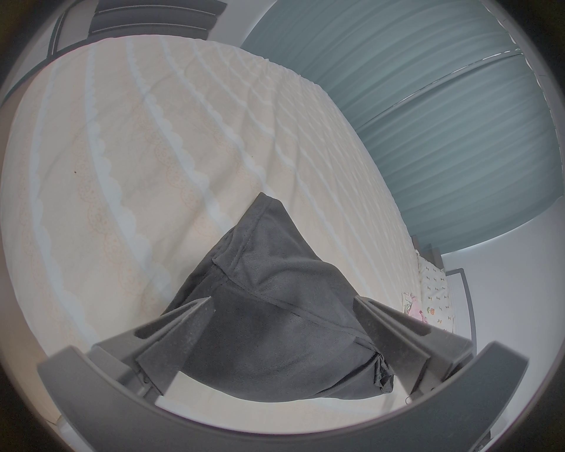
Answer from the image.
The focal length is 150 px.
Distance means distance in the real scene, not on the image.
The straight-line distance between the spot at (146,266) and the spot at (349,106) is one hundred sixty-four centimetres.
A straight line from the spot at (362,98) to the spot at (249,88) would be one hundred thirty-three centimetres long.
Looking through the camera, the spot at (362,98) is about ninety-eight centimetres away.
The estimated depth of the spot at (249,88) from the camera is twenty-six centimetres.
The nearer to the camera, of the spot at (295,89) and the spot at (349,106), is the spot at (295,89).
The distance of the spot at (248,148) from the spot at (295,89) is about forty-seven centimetres.
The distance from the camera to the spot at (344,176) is forty centimetres.
